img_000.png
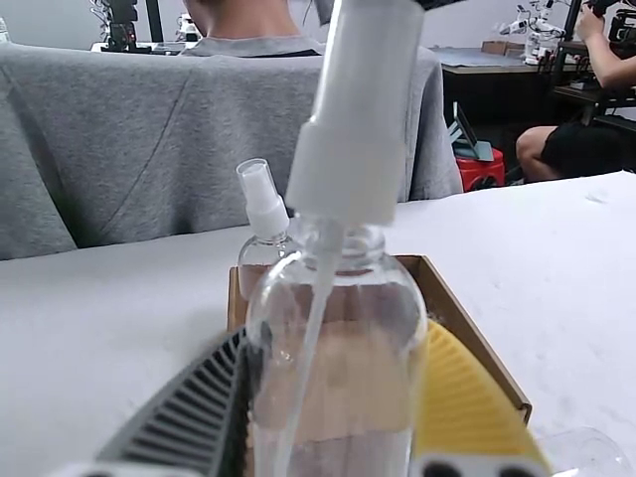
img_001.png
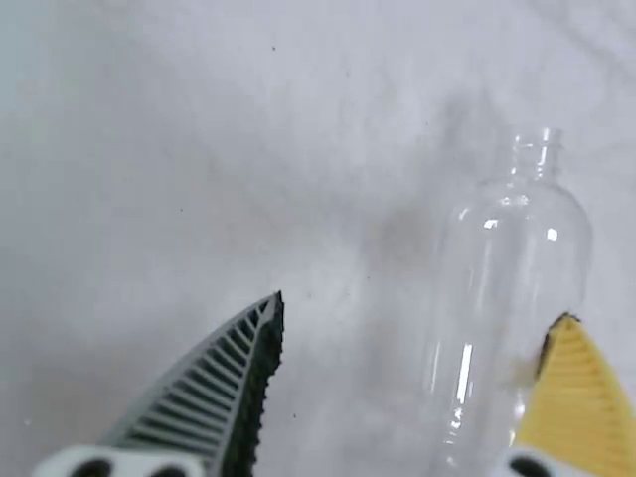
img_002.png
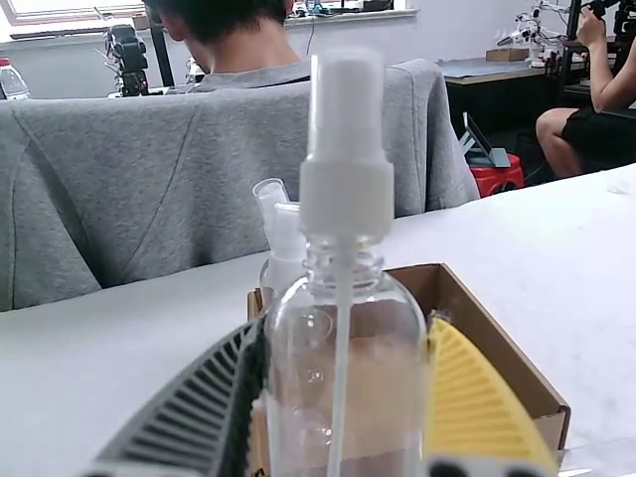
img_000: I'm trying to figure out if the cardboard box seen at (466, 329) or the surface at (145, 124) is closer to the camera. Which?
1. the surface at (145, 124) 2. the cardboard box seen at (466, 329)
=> 2
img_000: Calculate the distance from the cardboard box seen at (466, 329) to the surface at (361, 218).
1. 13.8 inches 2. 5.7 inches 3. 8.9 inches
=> 3
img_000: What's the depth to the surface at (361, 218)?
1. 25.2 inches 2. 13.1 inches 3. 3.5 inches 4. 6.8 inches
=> 3
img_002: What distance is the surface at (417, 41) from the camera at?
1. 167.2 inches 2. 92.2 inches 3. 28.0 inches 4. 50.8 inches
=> 2
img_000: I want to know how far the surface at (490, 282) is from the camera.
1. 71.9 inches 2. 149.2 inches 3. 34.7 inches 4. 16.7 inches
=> 4
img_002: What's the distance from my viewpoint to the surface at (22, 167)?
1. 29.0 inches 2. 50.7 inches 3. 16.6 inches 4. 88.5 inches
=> 3
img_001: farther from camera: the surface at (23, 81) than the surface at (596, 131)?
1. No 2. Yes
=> 2
